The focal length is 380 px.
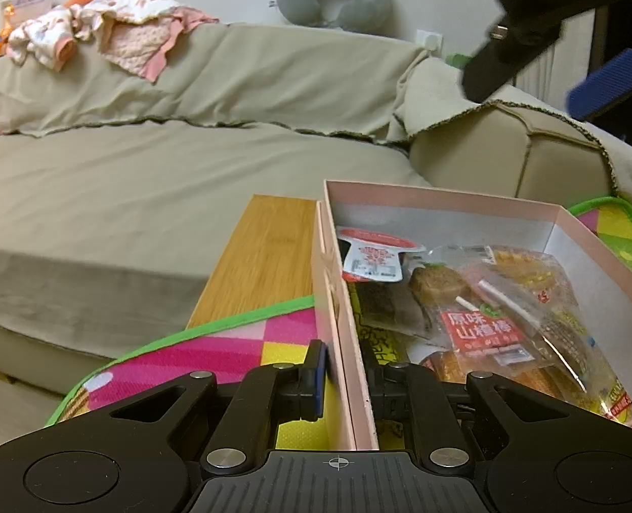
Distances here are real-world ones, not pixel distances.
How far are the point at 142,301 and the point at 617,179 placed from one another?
2.026ft

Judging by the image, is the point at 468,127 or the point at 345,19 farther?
the point at 345,19

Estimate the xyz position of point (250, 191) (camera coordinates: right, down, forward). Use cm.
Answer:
(-9.9, -9.7, 55.6)

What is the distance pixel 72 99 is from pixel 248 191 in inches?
30.83

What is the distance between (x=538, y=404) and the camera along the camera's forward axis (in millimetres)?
71

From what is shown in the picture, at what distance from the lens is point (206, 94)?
88.9 centimetres

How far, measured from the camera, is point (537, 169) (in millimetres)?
368

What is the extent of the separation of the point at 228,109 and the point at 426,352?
0.892 metres

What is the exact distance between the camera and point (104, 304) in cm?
45.4

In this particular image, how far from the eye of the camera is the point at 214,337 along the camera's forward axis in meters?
0.212

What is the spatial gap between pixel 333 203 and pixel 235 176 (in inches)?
15.26

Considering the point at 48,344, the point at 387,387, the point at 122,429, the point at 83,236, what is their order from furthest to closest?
the point at 48,344 > the point at 83,236 > the point at 387,387 > the point at 122,429

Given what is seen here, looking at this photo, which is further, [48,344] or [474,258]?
[48,344]

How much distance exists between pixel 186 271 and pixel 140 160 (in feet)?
1.074

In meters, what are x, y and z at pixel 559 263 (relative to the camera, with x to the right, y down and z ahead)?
(0.184, 0.005, 0.245)

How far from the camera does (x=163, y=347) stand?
7.97 inches

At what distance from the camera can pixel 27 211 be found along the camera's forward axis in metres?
0.478

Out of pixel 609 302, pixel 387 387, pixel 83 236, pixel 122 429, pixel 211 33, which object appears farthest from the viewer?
pixel 211 33

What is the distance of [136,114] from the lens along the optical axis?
90.1cm

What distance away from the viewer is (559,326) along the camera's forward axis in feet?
0.562

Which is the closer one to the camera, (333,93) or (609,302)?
(609,302)

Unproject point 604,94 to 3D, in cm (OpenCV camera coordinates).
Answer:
(13.2, -7.6, 12.5)

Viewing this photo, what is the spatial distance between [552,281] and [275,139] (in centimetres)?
66.6
